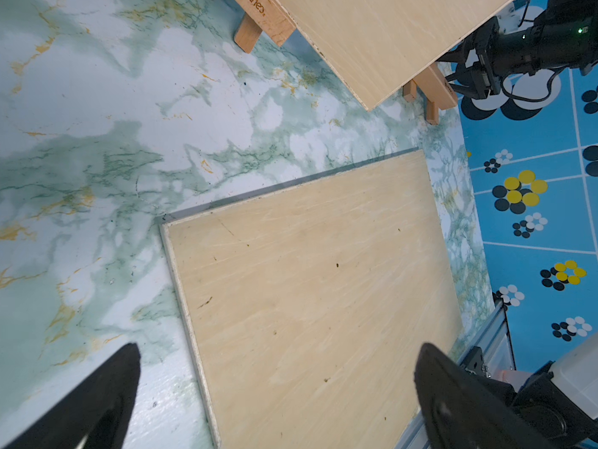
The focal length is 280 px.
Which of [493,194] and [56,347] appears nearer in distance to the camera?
[56,347]

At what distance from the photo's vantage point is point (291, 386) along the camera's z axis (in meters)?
0.26

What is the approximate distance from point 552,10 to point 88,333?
61.3 centimetres

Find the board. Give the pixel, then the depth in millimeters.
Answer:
(313, 303), 287 millimeters

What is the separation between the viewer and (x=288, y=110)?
29.1 centimetres

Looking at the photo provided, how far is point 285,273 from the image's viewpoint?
0.869 ft

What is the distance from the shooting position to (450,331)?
1.674 ft

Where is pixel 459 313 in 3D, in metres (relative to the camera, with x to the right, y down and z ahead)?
(0.280, 0.143, 0.548)

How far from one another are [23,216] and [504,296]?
89.5 centimetres

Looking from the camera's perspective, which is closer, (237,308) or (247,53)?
(237,308)

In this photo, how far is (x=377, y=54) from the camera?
260 mm

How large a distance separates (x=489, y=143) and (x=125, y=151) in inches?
31.14

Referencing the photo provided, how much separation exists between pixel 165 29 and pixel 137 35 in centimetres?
2.4

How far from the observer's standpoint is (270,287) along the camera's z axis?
251 mm

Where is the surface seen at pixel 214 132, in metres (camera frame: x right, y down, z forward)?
(-0.071, -0.072, 0.226)

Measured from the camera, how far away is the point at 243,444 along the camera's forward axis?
22.2 centimetres

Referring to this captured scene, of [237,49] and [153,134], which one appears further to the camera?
[237,49]

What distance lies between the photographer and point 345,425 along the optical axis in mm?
306
